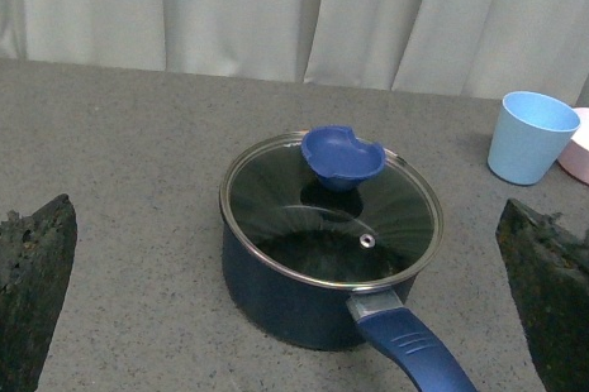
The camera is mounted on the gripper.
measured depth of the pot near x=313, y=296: 33 cm
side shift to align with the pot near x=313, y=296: Right: 4 cm
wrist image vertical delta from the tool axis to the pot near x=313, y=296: Down: 20 cm
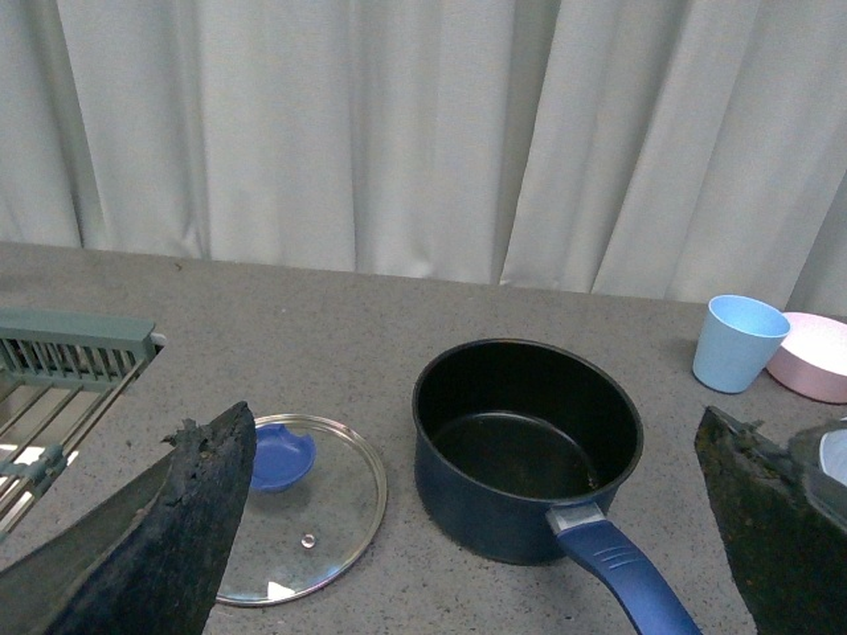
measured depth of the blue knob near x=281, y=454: 39 cm
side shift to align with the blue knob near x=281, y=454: Left: 11 cm
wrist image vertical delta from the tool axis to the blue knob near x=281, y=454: Down: 21 cm
